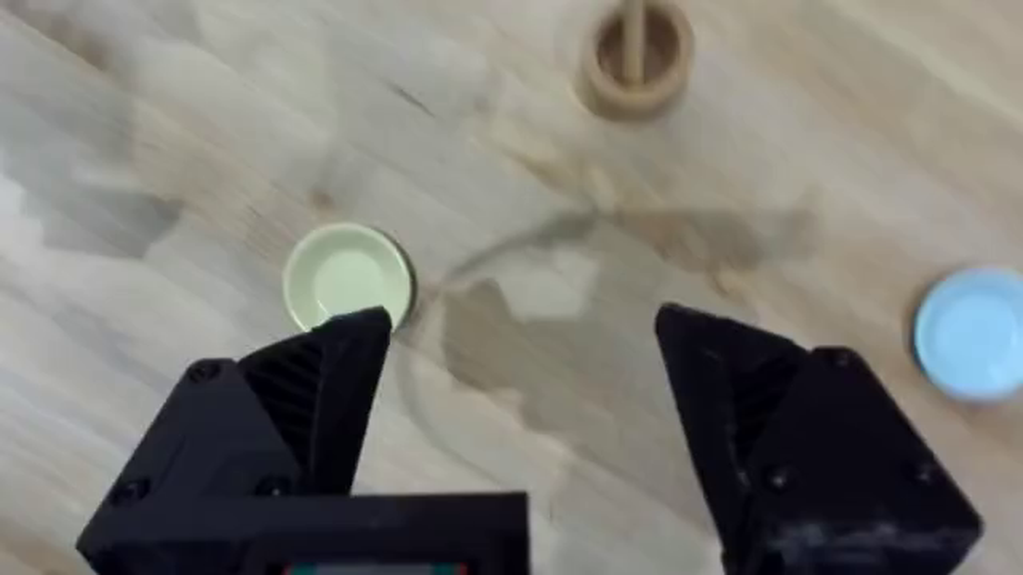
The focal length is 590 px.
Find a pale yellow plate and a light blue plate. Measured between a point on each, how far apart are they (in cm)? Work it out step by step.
Pale yellow plate: at (347, 277), depth ≈ 36.9 cm
Light blue plate: at (971, 331), depth ≈ 35.8 cm
Gap across the image ≈ 38.7 cm
Depth gap = 36.9 - 35.8 = 1.1 cm
Total distance = √(gap across the image² + depth gap²) = √(38.7² + 1.1²) = 38.7 cm
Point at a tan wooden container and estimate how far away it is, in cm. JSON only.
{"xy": [636, 64], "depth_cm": 30.9}
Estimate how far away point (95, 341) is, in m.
0.38
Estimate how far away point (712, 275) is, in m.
0.36
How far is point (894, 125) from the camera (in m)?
0.35
